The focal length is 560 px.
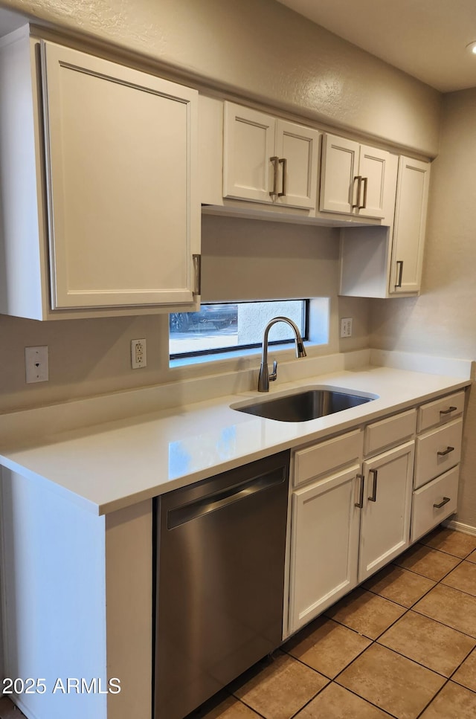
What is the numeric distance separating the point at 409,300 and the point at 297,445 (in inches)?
66.6

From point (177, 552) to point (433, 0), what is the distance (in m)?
2.12

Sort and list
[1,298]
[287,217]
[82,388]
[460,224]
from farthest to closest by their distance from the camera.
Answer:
[460,224] > [287,217] > [82,388] > [1,298]

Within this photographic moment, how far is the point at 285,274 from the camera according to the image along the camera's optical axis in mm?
2818

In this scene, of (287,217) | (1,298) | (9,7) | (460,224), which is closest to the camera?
(9,7)

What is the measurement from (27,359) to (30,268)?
383 millimetres

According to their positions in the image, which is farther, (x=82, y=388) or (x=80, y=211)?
(x=82, y=388)

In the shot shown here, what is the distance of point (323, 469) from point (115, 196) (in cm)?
121

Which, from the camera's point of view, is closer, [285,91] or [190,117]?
[190,117]

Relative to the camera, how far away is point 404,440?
2613 mm

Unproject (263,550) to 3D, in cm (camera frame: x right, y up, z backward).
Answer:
(9, -64, -189)

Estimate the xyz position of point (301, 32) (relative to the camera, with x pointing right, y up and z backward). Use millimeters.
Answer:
(248, 1278, -2203)

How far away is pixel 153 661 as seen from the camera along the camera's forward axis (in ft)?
5.15

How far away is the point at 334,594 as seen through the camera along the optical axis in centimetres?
228

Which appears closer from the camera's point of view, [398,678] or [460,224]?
[398,678]

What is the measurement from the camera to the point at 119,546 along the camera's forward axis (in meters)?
1.45

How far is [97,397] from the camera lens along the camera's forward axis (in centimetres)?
201

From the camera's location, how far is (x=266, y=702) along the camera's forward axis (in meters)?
1.90

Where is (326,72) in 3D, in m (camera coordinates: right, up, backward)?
(0.37, 1.19, -2.34)

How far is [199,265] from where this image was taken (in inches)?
75.7

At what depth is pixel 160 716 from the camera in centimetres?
161

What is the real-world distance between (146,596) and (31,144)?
1242mm

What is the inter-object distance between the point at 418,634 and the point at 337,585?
38 centimetres
